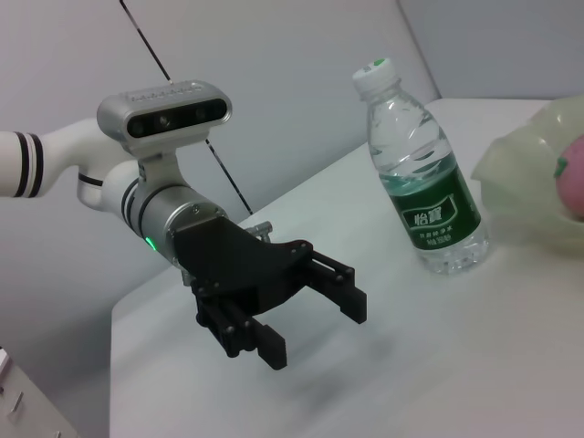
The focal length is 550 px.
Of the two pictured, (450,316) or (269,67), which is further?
(269,67)

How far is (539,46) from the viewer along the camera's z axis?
62.6 centimetres

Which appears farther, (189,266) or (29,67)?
(29,67)

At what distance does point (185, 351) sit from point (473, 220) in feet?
1.02

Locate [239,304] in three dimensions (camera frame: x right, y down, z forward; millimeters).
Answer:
(-36, 52, 342)

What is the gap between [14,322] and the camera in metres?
0.80

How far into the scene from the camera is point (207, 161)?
0.85 meters

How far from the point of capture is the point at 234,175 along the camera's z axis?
2.826ft

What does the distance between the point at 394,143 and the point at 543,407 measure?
201 millimetres

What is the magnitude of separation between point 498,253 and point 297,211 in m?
0.35

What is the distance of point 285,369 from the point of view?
1.481 ft

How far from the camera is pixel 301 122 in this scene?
0.86 meters

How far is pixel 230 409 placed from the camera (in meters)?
0.44

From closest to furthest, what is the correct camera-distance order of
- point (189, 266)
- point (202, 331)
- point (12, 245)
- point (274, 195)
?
1. point (189, 266)
2. point (202, 331)
3. point (12, 245)
4. point (274, 195)

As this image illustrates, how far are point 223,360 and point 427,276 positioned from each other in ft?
0.66

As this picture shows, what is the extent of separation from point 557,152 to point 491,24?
0.844 ft

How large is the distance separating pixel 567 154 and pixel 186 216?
0.927ft

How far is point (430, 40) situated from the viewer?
811mm

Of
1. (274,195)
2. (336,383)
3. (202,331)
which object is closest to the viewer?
(336,383)

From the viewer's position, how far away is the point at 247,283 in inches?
13.39

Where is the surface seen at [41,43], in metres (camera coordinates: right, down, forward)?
(-0.337, -0.233, 0.733)

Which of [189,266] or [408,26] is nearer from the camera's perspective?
[189,266]

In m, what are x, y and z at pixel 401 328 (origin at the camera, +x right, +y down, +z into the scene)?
(0.079, 0.083, 0.423)
